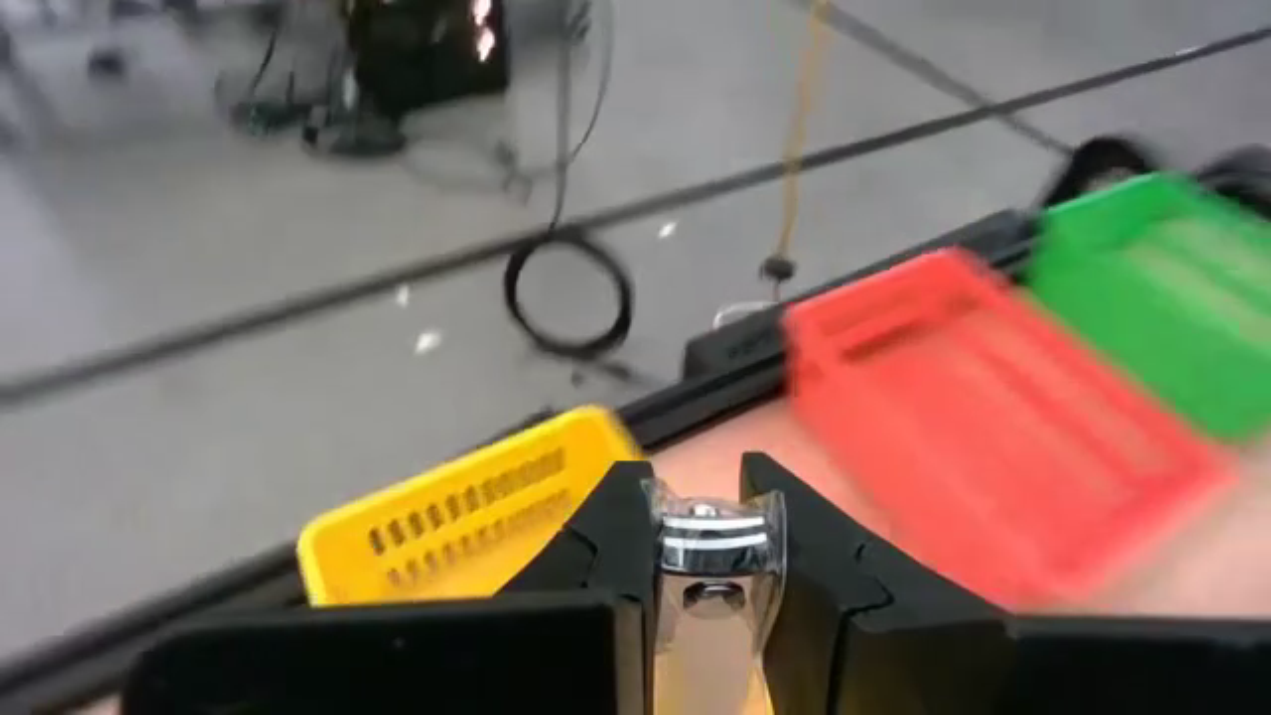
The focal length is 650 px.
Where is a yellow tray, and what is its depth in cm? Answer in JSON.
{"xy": [433, 539], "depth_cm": 23.8}
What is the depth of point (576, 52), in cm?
247.9
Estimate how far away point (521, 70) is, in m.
2.36
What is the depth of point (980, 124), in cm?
226.1
